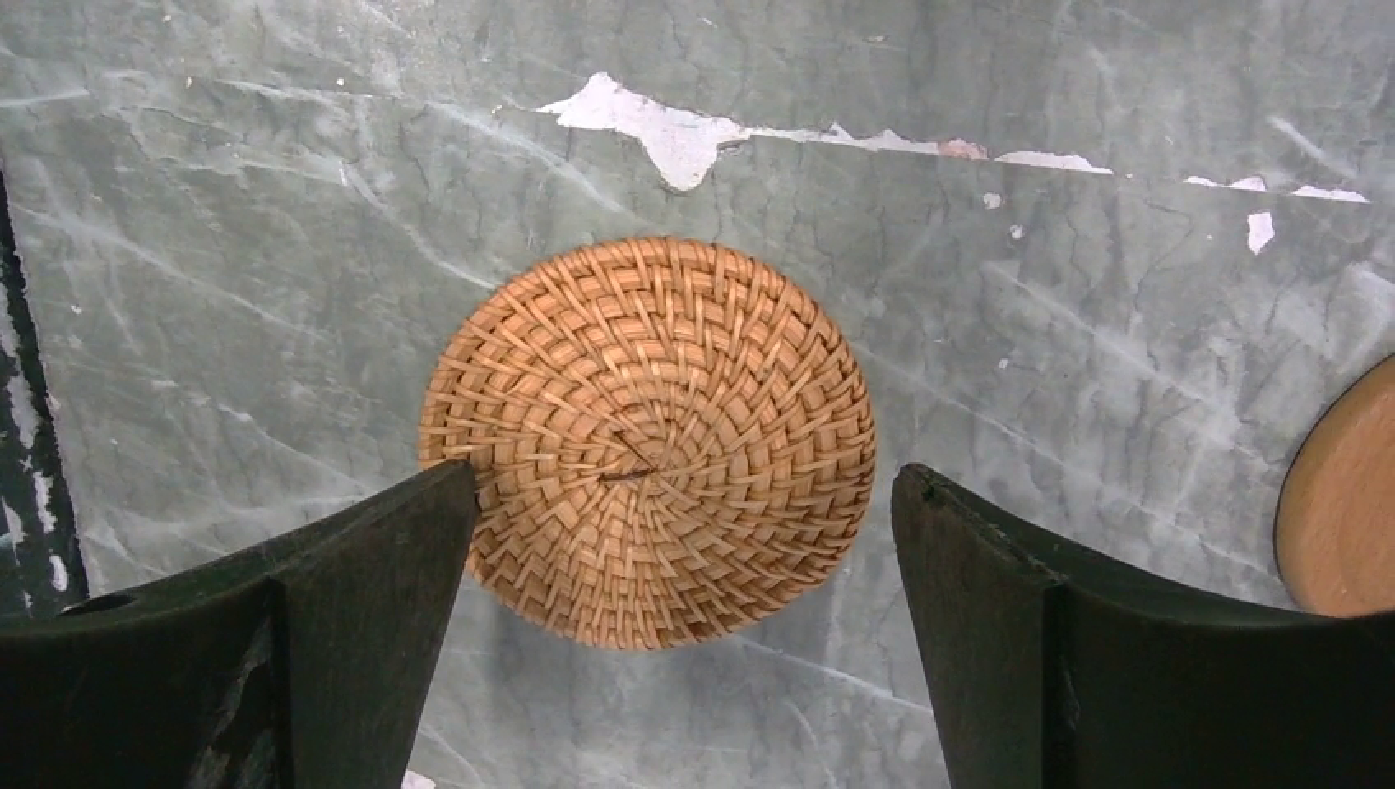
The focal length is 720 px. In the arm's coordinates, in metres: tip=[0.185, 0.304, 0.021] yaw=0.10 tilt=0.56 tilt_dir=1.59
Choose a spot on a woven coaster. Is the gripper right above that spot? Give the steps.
Woven coaster: at (647, 393)
Going straight down, the gripper lands at: (682, 466)
Error right in the picture ≈ -0.007 m
Error up in the picture ≈ 0.016 m
Picture right, in the arm's axes = (cos(yaw), sin(yaw)) = (cos(0.10), sin(0.10)) = (0.995, 0.100)
Picture up, in the arm's axes = (-sin(yaw), cos(yaw)) = (-0.100, 0.995)
Move = error right × picture right + error up × picture up = -0.007 × (0.995, 0.100) + 0.016 × (-0.100, 0.995) = (-0.009, 0.015) m
Goal = tip + move = (0.185, 0.304) + (-0.009, 0.015) = (0.176, 0.319) m
Distance to move = √((-0.009)² + 0.015²) = 0.017 m
Lined up (within 0.02 m)? 0.017 < 0.02, so yes
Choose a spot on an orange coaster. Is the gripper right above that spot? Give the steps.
Orange coaster: at (1334, 526)
Going straight down, the gripper lands at: (682, 466)
Error right in the picture ≈ 0.155 m
Error up in the picture ≈ -0.020 m
Picture right, in the arm's axes = (cos(yaw), sin(yaw)) = (cos(0.10), sin(0.10)) = (0.995, 0.100)
Picture up, in the arm's axes = (-sin(yaw), cos(yaw)) = (-0.100, 0.995)
Move = error right × picture right + error up × picture up = 0.155 × (0.995, 0.100) + (-0.020) × (-0.100, 0.995) = (0.156, -0.004) m
Goal = tip + move = (0.185, 0.304) + (0.156, -0.004) = (0.341, 0.300) m
Distance to move = √(0.156² + (-0.004)²) = 0.156 m
Lined up (within 0.02 m)? 0.156 ≥ 0.02, so no
